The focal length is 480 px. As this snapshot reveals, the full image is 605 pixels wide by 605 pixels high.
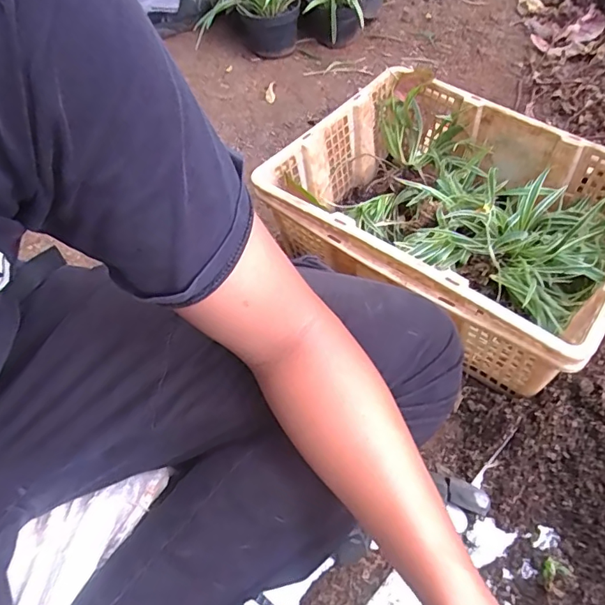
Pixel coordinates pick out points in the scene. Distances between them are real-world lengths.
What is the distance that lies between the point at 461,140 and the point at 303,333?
1.750 feet

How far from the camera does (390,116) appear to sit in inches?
31.11

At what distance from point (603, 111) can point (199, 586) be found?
40.22 inches

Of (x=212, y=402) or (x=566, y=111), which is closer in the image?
(x=212, y=402)

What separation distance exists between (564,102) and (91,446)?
39.75 inches

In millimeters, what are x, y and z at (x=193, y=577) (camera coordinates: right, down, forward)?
(-89, 229, 425)

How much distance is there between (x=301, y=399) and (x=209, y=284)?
11.5cm

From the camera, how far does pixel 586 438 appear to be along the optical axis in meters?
0.551

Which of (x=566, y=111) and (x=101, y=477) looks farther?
(x=566, y=111)

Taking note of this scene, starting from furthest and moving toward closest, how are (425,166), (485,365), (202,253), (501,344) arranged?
(425,166) → (485,365) → (501,344) → (202,253)

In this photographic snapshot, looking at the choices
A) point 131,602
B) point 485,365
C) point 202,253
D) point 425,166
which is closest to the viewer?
point 202,253

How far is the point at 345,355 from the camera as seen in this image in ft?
1.243

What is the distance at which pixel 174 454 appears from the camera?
0.455 metres

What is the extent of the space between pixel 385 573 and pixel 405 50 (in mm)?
1079

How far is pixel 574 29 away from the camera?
1.027 meters

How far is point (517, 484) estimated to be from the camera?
56.9cm

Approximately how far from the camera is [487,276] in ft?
2.243

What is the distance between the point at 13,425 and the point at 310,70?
982mm

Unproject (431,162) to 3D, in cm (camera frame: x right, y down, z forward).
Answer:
(21.7, -23.5, 78.4)

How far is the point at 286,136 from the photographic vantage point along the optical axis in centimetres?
98.9

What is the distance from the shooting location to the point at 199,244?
28.9 centimetres

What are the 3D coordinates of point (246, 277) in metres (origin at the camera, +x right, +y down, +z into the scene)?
(-0.036, -0.017, 0.322)

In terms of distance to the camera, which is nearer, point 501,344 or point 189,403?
point 189,403
